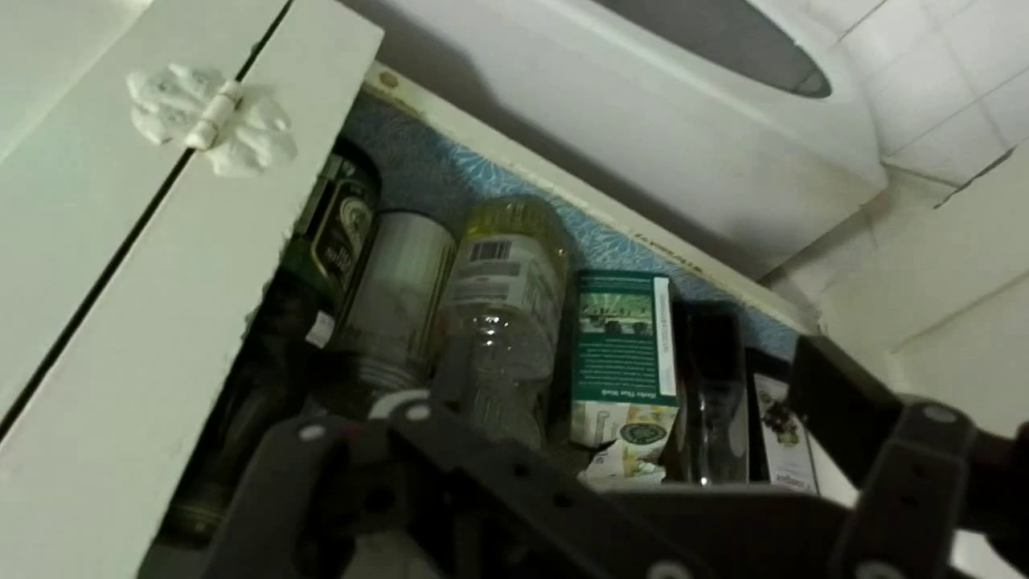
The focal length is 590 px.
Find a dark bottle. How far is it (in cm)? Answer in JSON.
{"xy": [309, 294], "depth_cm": 31.1}
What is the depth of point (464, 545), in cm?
9.8
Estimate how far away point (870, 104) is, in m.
0.578
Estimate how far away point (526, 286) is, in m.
0.351
